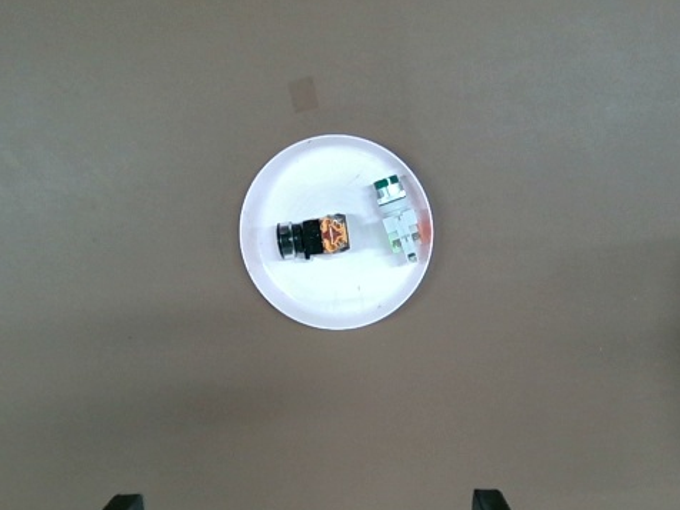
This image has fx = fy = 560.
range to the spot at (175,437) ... 22.7 in
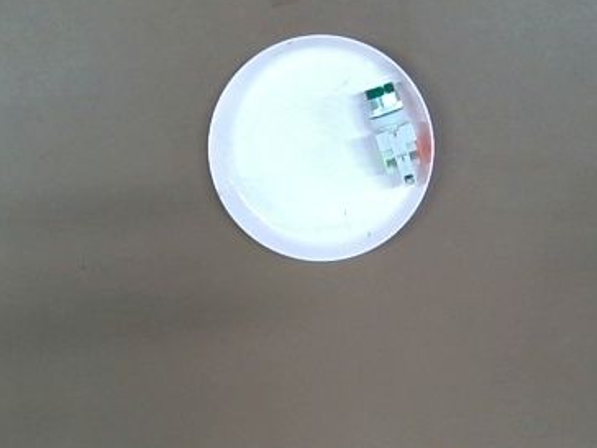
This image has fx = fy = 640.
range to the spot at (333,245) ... 21.7 in
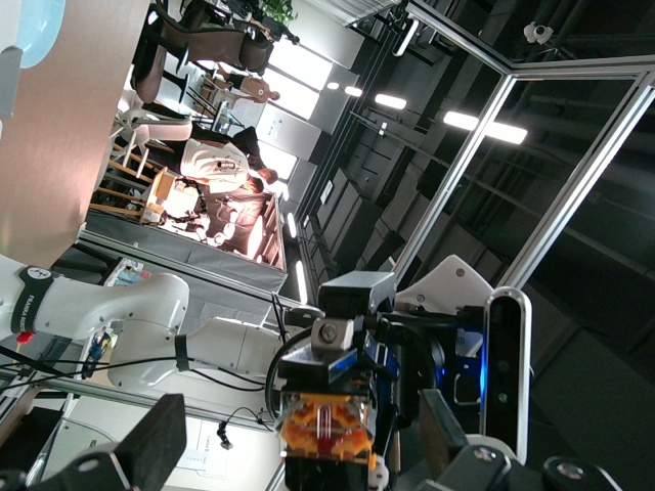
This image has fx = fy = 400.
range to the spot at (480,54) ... 51.5 in
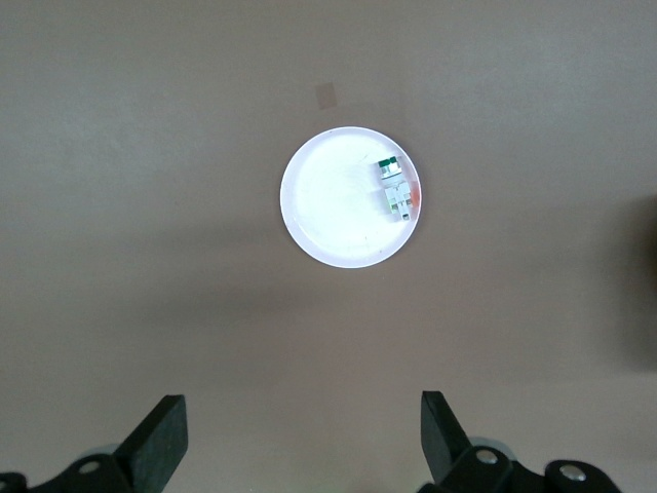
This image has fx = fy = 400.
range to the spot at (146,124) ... 20.9 in
